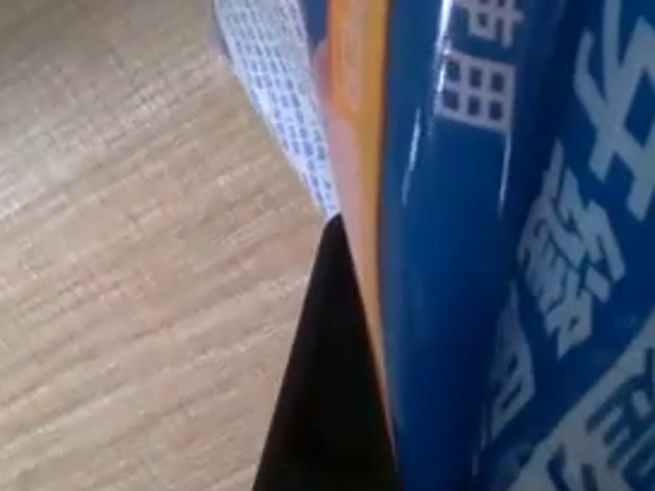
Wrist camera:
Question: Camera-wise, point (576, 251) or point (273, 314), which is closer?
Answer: point (576, 251)

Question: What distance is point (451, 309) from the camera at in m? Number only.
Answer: 0.062

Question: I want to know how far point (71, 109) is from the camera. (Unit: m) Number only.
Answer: 0.169

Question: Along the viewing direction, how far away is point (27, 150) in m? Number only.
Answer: 0.171

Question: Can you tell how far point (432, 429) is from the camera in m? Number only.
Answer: 0.066

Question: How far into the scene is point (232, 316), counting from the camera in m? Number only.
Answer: 0.180

